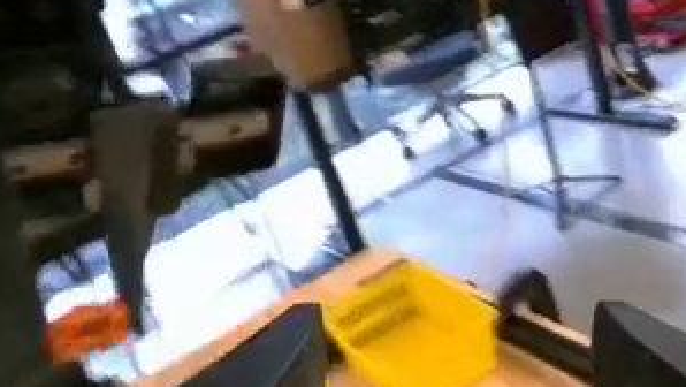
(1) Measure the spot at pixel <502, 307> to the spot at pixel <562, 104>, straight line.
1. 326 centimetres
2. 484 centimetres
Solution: 1
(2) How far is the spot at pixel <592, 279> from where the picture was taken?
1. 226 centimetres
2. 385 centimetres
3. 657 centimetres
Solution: 1
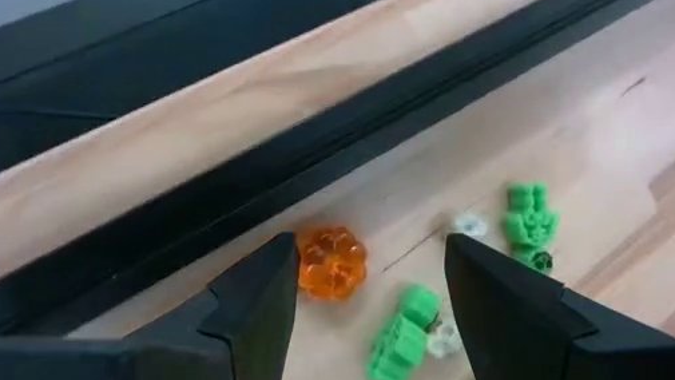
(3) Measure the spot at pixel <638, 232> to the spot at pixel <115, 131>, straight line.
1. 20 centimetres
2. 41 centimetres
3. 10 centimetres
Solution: 1
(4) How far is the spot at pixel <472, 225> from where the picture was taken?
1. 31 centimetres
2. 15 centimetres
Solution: 2
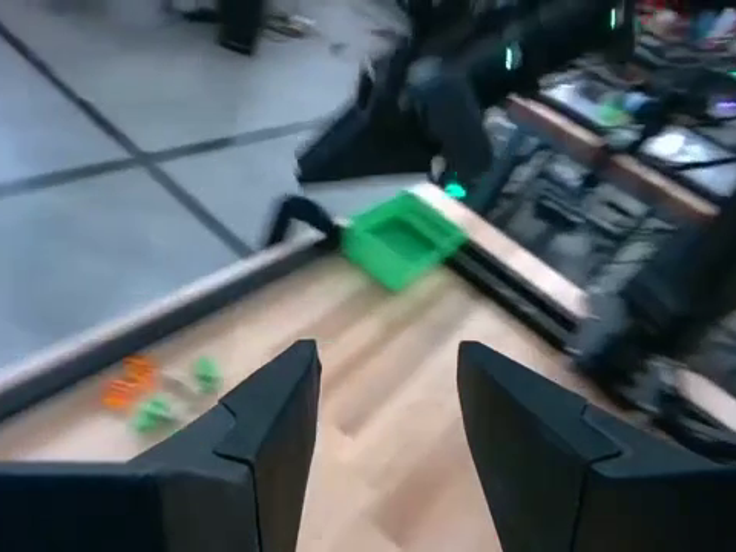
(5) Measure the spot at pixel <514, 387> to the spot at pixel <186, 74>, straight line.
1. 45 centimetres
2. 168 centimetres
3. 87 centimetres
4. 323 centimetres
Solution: 4
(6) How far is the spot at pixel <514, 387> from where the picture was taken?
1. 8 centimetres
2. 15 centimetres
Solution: 1
